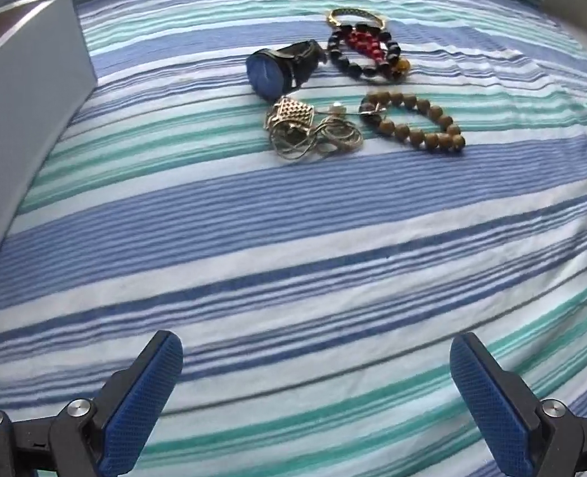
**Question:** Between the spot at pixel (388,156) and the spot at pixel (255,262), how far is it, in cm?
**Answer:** Approx. 11.6 centimetres.

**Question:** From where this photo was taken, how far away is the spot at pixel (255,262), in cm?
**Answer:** Approx. 17.9 centimetres.

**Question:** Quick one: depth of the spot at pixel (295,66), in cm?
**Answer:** Approx. 21.6 centimetres.

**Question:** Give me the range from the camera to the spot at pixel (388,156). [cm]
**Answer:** Approx. 22.3 centimetres.

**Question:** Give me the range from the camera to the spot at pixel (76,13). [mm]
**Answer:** Approx. 185 millimetres.

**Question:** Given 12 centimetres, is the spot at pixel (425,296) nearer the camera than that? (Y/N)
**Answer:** N.

